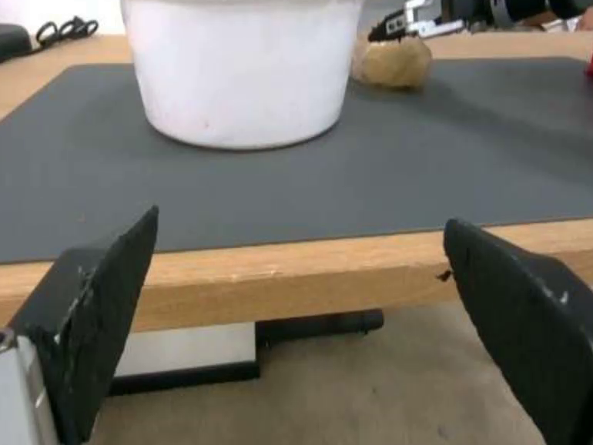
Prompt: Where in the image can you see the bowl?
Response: (244, 59)

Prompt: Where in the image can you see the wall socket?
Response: Wall socket not visible

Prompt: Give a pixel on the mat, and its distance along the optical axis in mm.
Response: (363, 175), 293 mm

